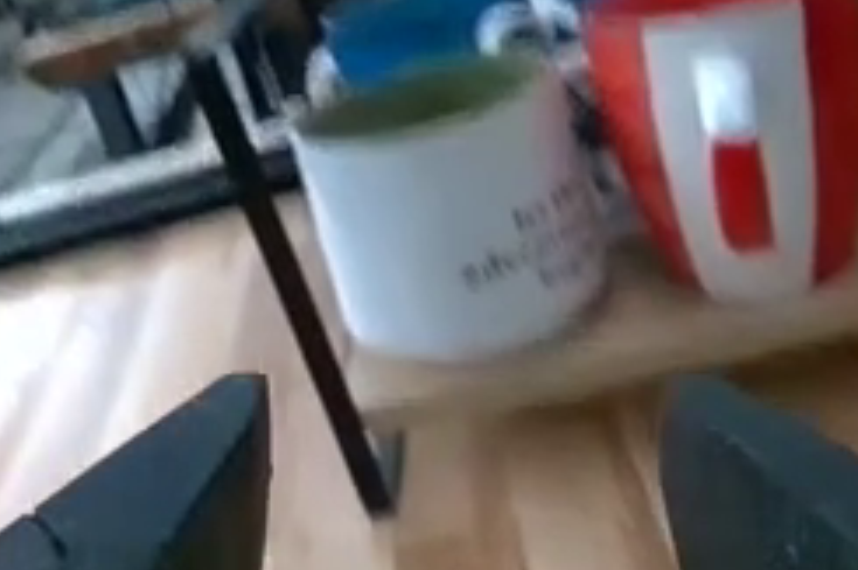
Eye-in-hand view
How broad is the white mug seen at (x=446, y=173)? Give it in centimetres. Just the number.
9.7
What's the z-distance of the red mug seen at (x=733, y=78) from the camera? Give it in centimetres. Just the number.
32.9
